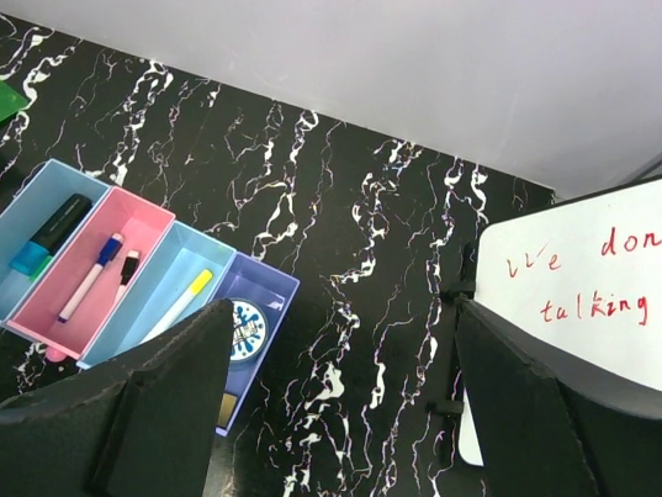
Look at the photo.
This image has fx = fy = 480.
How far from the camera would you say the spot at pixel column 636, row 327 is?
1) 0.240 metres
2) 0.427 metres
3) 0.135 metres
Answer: 2)
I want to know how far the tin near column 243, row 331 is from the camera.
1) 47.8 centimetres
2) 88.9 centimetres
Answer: 1)
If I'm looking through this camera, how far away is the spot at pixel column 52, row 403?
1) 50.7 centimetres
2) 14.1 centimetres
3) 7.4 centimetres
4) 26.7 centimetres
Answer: 3)
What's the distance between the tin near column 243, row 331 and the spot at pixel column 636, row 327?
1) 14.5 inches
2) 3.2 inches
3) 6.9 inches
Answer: 1)
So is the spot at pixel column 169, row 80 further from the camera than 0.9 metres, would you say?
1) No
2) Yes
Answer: 1)
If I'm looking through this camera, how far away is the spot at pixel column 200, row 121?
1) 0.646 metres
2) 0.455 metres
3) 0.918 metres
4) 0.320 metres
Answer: 1)
